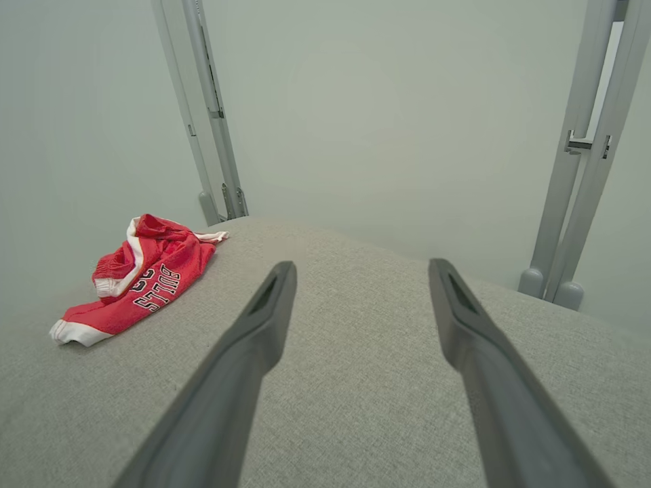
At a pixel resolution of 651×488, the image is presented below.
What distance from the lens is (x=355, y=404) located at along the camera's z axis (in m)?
0.26

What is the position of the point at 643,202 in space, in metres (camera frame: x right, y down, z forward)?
(0.477, -0.063, 0.451)

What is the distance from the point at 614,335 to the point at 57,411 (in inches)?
20.70

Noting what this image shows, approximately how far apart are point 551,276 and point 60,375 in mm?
740

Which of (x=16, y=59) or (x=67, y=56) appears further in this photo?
(x=67, y=56)

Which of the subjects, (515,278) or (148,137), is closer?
(515,278)

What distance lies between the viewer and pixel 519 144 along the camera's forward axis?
1.807 ft

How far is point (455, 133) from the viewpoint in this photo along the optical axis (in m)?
0.62

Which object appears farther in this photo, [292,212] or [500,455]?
[292,212]

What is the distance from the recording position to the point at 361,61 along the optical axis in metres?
0.70

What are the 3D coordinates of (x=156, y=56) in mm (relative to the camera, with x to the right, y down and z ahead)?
(-477, -531, 959)

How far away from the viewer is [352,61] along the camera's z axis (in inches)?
28.12

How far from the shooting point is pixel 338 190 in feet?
2.96

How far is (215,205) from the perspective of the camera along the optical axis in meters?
1.24

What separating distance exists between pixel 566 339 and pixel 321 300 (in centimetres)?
25.2

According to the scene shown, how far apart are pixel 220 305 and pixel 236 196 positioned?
0.92 meters

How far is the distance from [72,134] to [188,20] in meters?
0.46

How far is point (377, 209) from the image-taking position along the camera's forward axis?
835mm

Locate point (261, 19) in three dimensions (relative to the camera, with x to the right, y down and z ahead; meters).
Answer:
(-0.161, -0.569, 0.844)

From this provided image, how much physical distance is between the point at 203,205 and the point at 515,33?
1029mm

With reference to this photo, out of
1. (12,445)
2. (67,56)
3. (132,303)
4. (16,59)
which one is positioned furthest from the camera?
(67,56)

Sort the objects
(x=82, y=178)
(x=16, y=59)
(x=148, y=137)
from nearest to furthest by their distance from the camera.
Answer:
(x=16, y=59)
(x=82, y=178)
(x=148, y=137)

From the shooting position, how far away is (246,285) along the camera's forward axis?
16.84 inches
